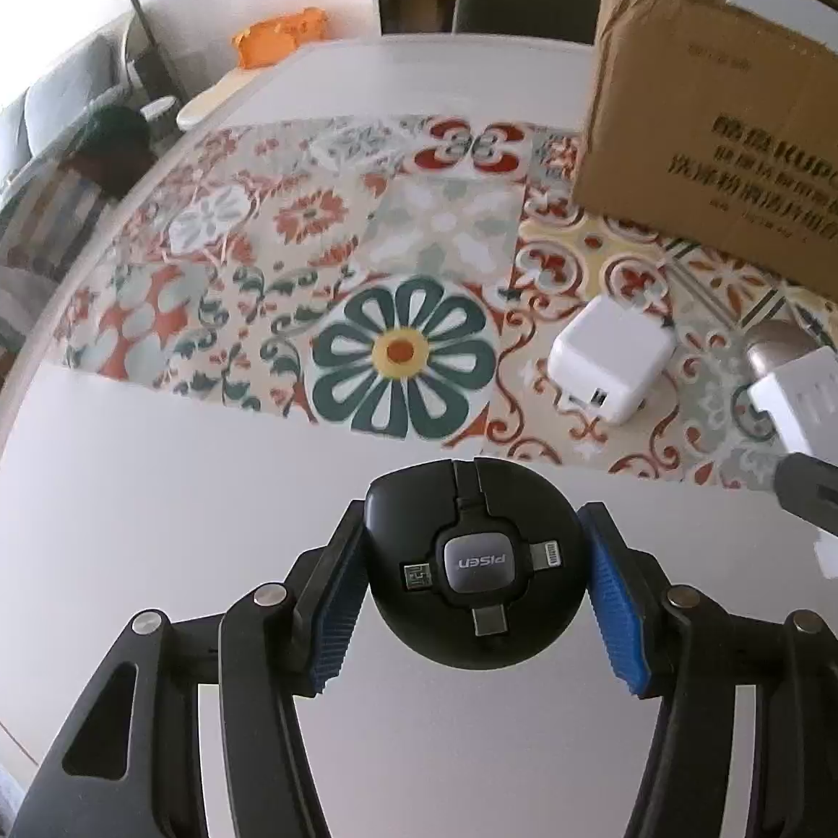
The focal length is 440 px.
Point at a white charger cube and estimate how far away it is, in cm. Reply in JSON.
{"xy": [611, 353], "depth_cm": 17.8}
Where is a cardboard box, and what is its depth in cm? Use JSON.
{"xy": [732, 134], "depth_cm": 17.2}
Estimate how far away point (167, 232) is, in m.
0.26
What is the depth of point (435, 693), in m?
0.14
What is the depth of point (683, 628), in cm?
6.4
